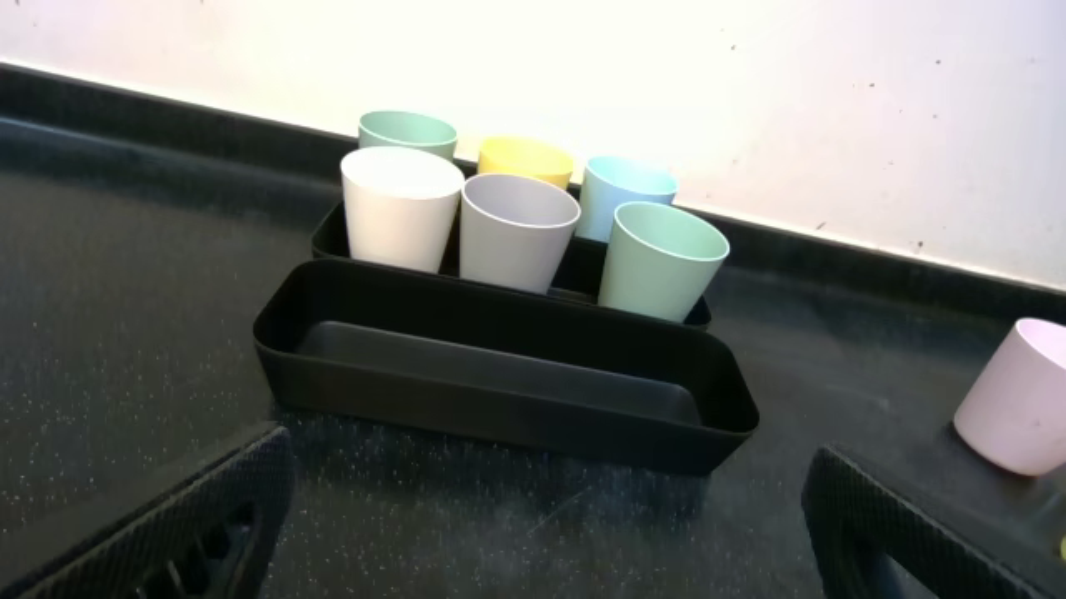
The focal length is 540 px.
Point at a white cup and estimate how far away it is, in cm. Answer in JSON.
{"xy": [387, 232], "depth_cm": 32.3}
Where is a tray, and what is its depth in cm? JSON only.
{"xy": [393, 346], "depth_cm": 32.9}
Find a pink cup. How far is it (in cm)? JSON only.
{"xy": [1011, 410], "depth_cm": 33.9}
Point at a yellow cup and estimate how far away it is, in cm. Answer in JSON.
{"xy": [530, 155], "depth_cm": 41.6}
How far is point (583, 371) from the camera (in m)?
0.346
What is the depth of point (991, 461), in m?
0.357
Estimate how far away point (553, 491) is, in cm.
26.9
